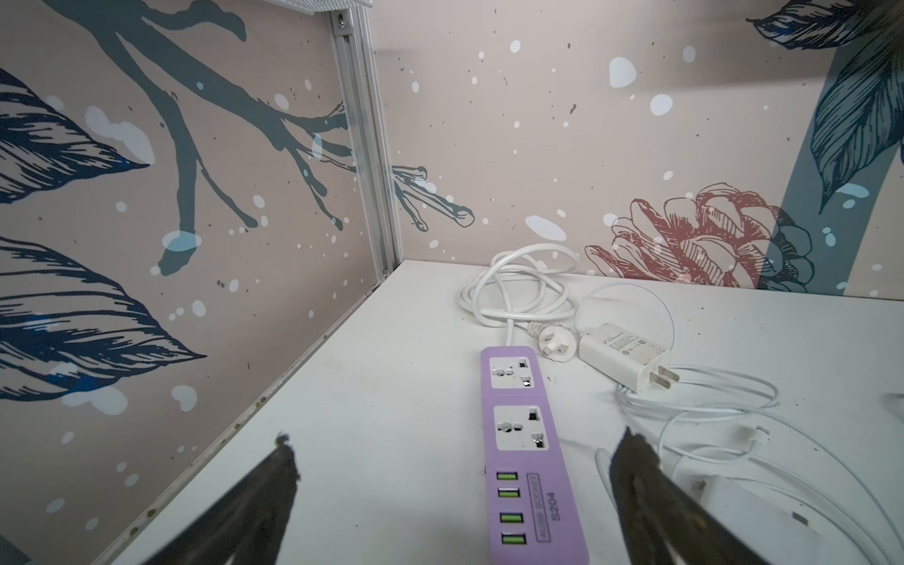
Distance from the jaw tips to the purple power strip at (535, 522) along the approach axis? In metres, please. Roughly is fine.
0.03 metres
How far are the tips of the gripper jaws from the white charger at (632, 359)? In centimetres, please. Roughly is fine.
23 centimetres
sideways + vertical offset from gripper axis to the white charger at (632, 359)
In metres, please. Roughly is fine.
right by 0.16 metres and down by 0.09 metres
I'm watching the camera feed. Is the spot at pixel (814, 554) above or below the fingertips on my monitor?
below
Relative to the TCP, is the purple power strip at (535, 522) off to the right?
yep
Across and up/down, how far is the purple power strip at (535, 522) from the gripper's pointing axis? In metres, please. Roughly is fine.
right by 0.05 metres and down by 0.10 metres
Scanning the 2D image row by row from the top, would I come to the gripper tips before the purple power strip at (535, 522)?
yep
